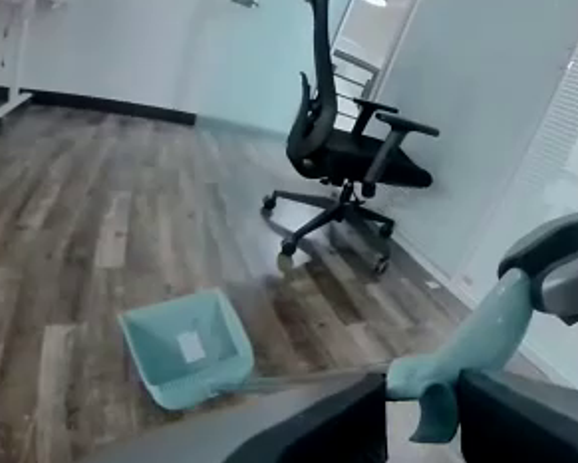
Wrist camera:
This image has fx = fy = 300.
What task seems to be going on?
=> Possibly handling a basket or scoop
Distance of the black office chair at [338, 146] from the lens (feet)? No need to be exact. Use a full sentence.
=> The scene depth at the black office chair at [338, 146] is 4 ft.
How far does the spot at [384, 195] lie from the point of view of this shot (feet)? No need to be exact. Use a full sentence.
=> Relative to the camera, the spot at [384, 195] sits at a depth of 6 ft.
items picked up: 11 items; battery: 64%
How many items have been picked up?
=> 11 items
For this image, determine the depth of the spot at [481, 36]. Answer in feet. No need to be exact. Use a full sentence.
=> The depth of the spot at [481, 36] is 4 ft.
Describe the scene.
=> A gripper in the foreground is at a teal object with a curved shape, next to a gray and dark part at the right edge. A light teal basket with a small white label inside sits on a wood-look floor. Behind it is a wheeled chair with armrests, near pale walls and glass panels.
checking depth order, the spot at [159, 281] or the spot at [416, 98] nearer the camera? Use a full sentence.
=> The spot at [159, 281] and the spot at [416, 98] differ in depth, and the closer of them is the spot at [159, 281].
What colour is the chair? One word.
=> Black
